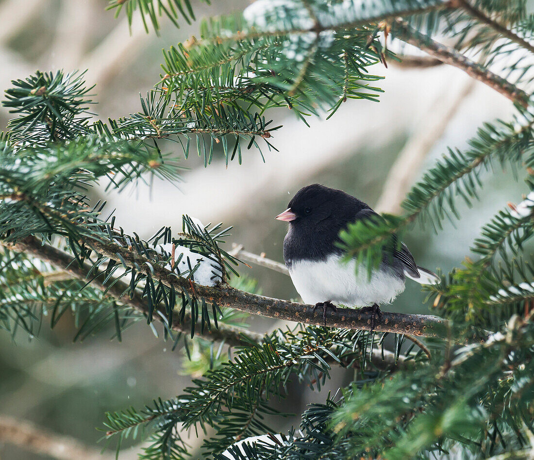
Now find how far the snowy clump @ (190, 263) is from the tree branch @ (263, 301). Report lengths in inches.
2.4 in.

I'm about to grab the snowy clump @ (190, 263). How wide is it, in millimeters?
51 mm.

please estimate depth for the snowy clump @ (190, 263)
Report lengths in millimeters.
473 mm.

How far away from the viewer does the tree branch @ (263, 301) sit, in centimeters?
49.2 cm.

